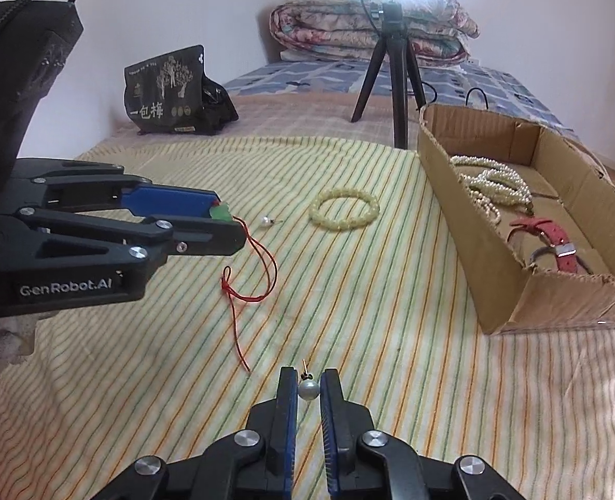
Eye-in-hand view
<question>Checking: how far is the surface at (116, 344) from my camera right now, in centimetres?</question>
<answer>The camera is 18.9 cm from the surface at (116, 344).</answer>
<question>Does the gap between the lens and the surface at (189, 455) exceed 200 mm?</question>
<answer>no</answer>
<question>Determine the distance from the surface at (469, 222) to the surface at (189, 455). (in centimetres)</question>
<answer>Best guess: 21.4 cm.</answer>
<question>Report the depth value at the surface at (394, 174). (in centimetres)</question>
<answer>Maybe 31.5 cm.</answer>
